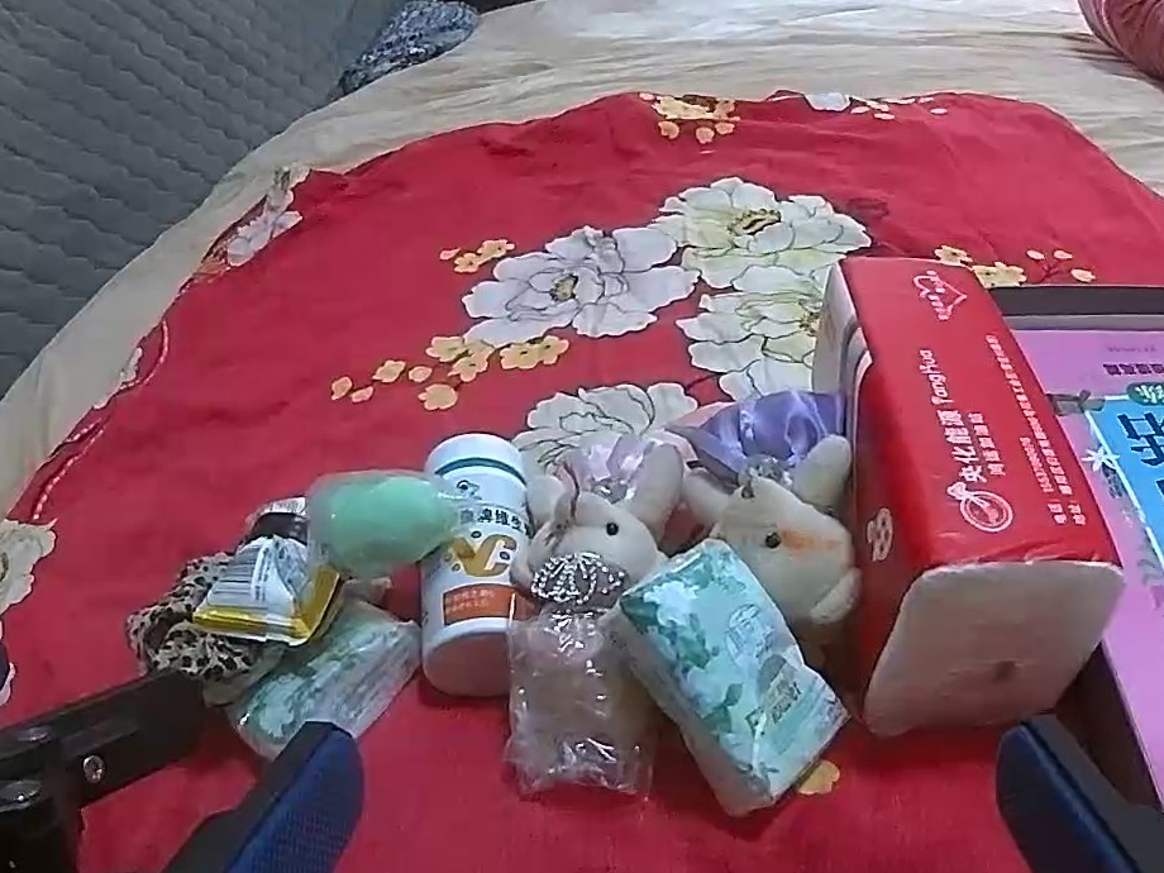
From this camera angle, which side of the green floral tissue pack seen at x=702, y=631 should you search to find the white bottle seen at x=471, y=597: left or right?
Answer:
Left
Suppose the green floral tissue pack stays put and the white bottle seen at x=471, y=597 is blown away from it. Would the white bottle seen at x=471, y=597 drift to the right in the photo?
Answer:
No
